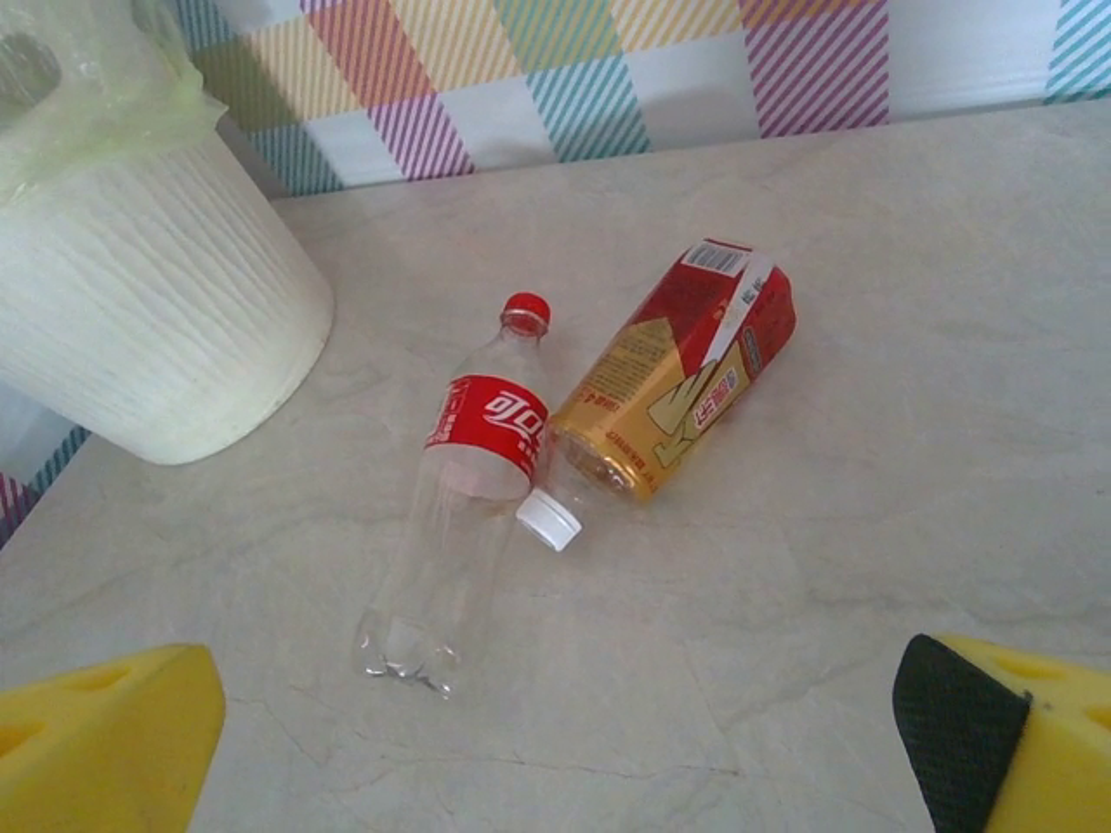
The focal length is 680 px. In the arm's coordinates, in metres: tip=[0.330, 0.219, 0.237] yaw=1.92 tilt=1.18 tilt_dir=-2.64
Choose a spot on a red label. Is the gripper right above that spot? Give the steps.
Red label: pixel (488, 419)
Where the gripper would land: below the image
Gap right in the image ~ -0.097 m
Gap up in the image ~ 0.200 m
Image right, in the arm's axes = (cos(yaw), sin(yaw)) = (cos(1.92), sin(1.92)) = (-0.342, 0.940)
Image up, in the arm's axes = (-sin(yaw), cos(yaw)) = (-0.940, -0.342)
Move = gap right * image right + gap up * image up = -0.097 * (-0.342, 0.940) + 0.200 * (-0.940, -0.342) = (-0.155, -0.160) m
Goal = tip + move = (0.330, 0.219) + (-0.155, -0.160) = (0.175, 0.059) m
Length of the move = sqrt((-0.155)**2 + (-0.160)**2) = 0.223 m
Lined up (within 0.02 m)? 0.223 >= 0.02, so no
